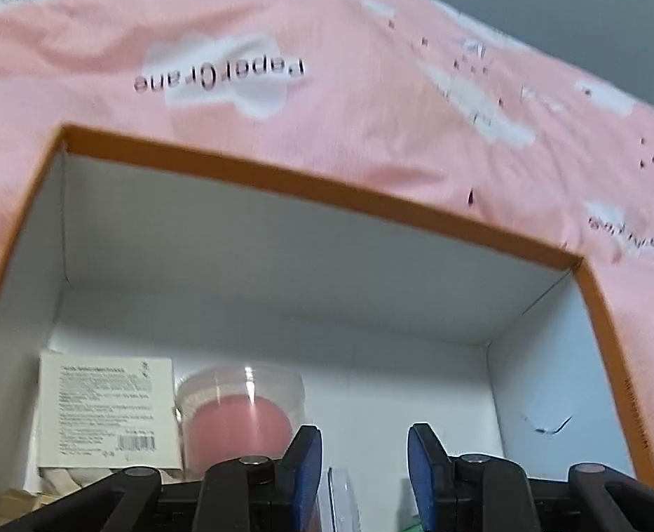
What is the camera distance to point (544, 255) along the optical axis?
0.286 metres

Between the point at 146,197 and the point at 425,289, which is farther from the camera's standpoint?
the point at 425,289

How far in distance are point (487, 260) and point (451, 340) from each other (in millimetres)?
85

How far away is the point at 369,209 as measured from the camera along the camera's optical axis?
25.4 centimetres

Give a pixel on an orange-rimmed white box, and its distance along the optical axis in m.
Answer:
(297, 182), 0.238 m

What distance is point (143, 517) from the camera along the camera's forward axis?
0.256 ft

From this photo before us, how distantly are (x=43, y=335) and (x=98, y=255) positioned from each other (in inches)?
2.08

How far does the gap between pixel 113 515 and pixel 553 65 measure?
1227mm

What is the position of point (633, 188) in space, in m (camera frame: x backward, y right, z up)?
(-0.736, 0.490, 0.135)

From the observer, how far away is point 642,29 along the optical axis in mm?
1828

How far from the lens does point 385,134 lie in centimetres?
48.2

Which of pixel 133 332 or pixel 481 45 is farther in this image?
pixel 481 45

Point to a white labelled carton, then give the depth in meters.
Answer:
[105, 414], 0.217 meters

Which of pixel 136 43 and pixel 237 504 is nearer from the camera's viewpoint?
pixel 237 504

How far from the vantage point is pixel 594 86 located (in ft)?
3.332

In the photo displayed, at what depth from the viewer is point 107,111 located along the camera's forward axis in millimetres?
412

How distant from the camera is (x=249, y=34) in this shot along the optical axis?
49.8 cm

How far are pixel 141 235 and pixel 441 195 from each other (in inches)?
11.09

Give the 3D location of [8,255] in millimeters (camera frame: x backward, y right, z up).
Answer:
(-158, -111, 6)
